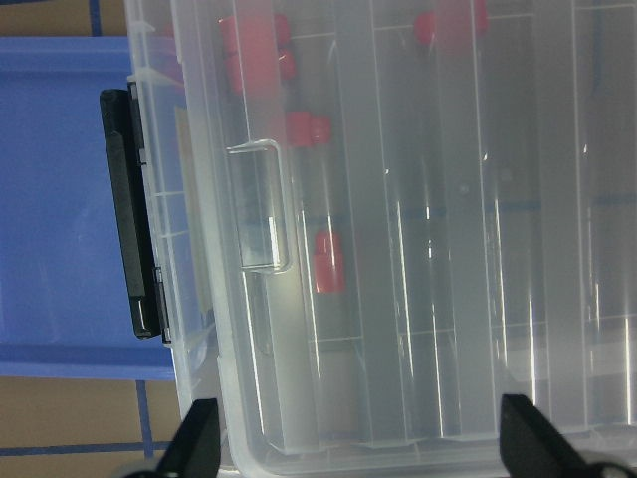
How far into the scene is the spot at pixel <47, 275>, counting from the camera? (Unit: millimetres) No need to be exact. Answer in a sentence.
I'd estimate 479mm.
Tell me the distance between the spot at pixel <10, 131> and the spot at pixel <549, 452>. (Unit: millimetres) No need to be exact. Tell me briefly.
531mm or so.
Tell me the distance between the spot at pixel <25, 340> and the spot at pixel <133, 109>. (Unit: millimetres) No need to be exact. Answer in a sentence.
That's roughly 332mm.
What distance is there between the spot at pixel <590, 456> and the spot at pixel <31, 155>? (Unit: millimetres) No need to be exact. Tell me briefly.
~536mm
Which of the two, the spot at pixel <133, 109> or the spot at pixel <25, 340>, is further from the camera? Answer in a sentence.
The spot at pixel <25, 340> is further away.
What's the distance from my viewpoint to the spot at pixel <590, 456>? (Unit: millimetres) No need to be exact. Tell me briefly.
Looks like 275mm.
